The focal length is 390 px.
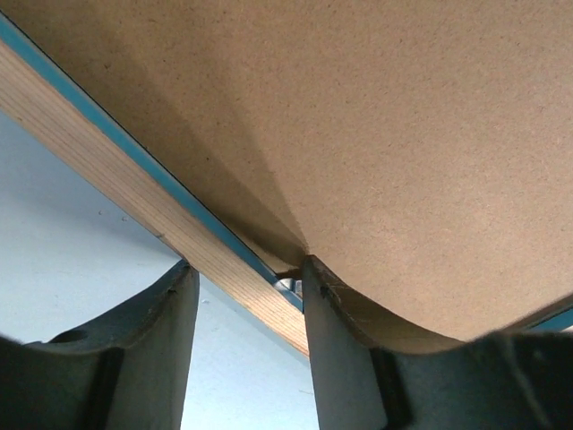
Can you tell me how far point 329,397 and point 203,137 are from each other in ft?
0.270

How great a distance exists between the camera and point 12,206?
12.2 centimetres

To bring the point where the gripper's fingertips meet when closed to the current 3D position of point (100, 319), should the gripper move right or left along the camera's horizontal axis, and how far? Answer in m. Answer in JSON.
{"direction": "left", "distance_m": 0.028}

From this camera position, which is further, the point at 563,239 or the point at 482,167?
the point at 563,239

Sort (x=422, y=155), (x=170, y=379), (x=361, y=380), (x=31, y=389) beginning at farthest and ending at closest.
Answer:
1. (x=422, y=155)
2. (x=170, y=379)
3. (x=361, y=380)
4. (x=31, y=389)

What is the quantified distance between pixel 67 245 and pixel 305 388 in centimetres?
16.2

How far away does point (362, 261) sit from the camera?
0.162 metres

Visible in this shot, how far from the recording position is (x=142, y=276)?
5.94 inches

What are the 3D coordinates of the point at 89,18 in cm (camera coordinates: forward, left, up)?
(9.0, 4.8, 4.8)

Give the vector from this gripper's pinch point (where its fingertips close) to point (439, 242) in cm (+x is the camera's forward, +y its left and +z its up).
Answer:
(1.5, -7.6, 0.8)

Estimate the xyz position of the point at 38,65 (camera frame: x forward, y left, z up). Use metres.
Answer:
(0.088, 0.060, 0.036)

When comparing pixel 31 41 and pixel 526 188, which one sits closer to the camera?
pixel 31 41

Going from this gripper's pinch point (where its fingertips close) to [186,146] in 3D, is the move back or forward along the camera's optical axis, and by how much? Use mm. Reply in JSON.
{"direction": "back", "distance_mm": 33}

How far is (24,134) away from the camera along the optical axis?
0.356 ft

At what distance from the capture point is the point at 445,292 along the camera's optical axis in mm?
185

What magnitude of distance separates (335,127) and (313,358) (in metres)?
0.076

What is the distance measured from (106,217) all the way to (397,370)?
0.112 meters

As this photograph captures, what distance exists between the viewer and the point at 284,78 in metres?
0.110

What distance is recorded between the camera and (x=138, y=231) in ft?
0.451

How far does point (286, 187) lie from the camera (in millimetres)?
132

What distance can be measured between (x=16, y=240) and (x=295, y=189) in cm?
10.1

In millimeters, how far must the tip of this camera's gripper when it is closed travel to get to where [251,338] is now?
60

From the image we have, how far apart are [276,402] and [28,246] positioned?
169 mm

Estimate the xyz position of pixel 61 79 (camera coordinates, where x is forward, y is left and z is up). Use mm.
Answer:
(93, 58, 35)

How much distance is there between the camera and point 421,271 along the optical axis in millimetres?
173

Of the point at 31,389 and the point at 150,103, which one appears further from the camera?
the point at 150,103

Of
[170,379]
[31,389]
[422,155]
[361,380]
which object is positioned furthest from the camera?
[422,155]
